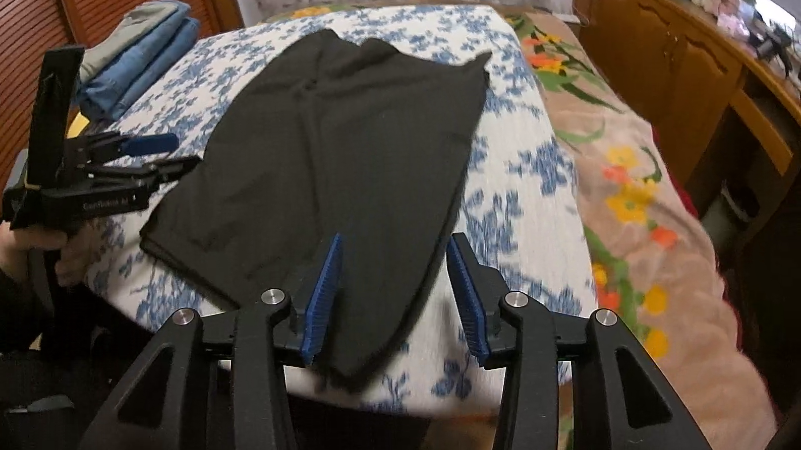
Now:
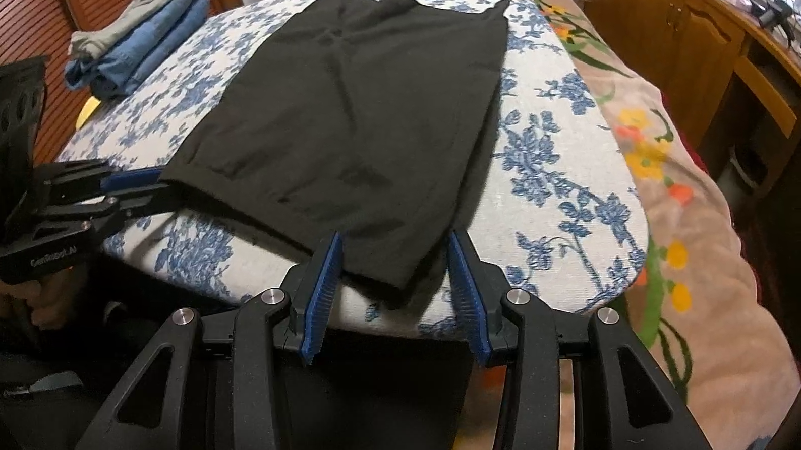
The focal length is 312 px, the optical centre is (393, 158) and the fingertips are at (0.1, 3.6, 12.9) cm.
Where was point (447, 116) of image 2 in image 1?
[413, 196]
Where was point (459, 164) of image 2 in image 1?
[422, 252]
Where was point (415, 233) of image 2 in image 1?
[373, 324]
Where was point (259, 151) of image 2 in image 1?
[231, 221]
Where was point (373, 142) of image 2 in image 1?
[340, 220]
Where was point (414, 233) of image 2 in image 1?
[372, 324]
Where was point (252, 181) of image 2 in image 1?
[224, 253]
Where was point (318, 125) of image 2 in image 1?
[287, 195]
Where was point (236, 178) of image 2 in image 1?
[209, 250]
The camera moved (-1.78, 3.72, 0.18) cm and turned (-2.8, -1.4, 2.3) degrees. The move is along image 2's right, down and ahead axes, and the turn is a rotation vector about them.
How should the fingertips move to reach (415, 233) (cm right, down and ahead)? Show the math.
Same point in image 1: (373, 324)
Lens distortion: too large to triangulate
Depth by eye: about 12.1 cm
Right of the camera = (x - centre x) * depth / focal length = (415 - 393) * 12.1 / 312 = 0.9 cm
Down from the camera = (y - centre y) * depth / focal length = (233 - 158) * 12.1 / 312 = 2.9 cm
Offset = (right, down, depth) - fingertips = (0.9, 2.9, 12.1) - (0.1, 3.6, 12.9) = (0.8, -0.7, -0.8) cm
Is that point where the fingertips would close? yes
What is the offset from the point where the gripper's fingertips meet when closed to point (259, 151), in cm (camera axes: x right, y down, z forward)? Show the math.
Same point in image 1: (231, 221)
Lens distortion: too large to triangulate
Depth by eye: about 16.6 cm
Right of the camera: about -7.6 cm
Down from the camera: about -0.4 cm
Offset = (right, down, depth) - fingertips = (-7.6, -0.4, 16.6) - (0.1, 3.6, 12.9) = (-7.7, -4.0, 3.7) cm
Is that point where the fingertips would close? no
